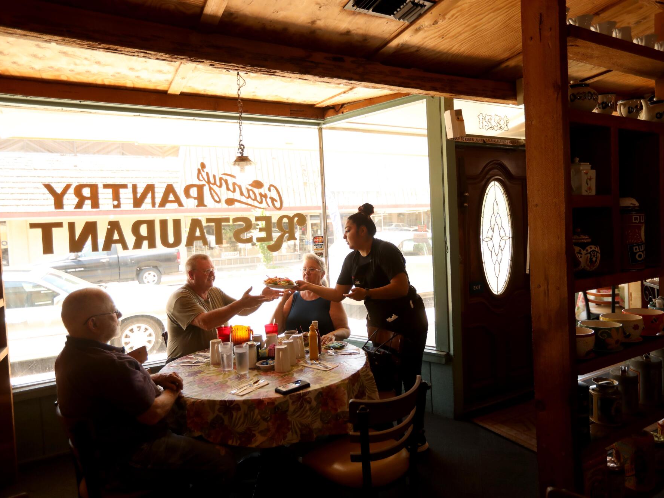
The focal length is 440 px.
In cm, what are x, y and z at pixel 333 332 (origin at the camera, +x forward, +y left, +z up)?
(311, -1, -60)

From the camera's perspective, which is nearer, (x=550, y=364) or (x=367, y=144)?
(x=550, y=364)

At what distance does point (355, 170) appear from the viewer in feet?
14.0

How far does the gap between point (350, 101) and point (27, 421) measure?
3614 millimetres

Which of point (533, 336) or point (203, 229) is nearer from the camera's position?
point (533, 336)

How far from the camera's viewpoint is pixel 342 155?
170 inches

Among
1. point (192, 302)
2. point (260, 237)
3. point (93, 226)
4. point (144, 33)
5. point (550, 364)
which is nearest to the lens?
point (550, 364)

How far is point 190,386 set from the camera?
2246mm

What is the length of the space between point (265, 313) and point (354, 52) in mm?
2491

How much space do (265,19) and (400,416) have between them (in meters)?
1.99

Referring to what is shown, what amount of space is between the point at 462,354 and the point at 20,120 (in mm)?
3806

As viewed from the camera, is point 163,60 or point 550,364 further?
point 163,60

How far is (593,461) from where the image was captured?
5.40ft

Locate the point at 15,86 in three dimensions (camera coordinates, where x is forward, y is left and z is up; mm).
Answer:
(3090, 2223, 1141)

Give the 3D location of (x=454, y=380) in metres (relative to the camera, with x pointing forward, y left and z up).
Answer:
(3.49, -0.98, -1.05)

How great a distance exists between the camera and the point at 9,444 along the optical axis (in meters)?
2.80

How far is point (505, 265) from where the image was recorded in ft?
12.5

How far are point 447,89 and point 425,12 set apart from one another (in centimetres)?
85

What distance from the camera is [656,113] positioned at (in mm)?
1921

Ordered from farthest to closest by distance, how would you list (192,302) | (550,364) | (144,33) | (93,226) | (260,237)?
(260,237) → (93,226) → (192,302) → (144,33) → (550,364)

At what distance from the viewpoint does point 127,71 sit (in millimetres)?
3065

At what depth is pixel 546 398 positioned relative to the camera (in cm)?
159

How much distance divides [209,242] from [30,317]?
143cm
